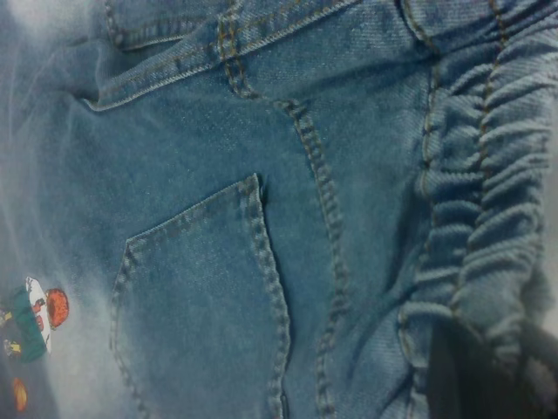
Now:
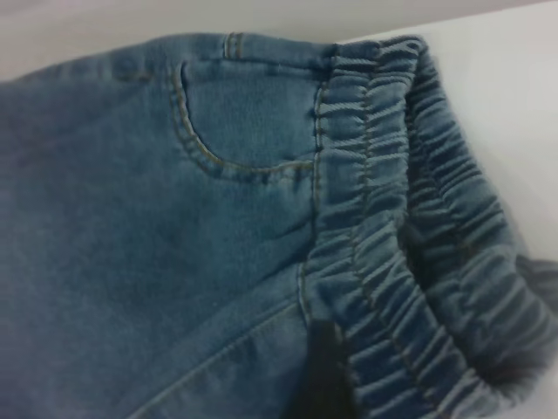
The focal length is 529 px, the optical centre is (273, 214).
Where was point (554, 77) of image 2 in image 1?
out of view
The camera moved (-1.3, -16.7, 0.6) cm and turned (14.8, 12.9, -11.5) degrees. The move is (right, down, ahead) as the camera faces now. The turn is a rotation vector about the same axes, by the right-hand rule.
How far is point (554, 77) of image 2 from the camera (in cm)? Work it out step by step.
Match in image 1: out of view, so can't triangulate
Estimated depth ≈ 27.6 cm
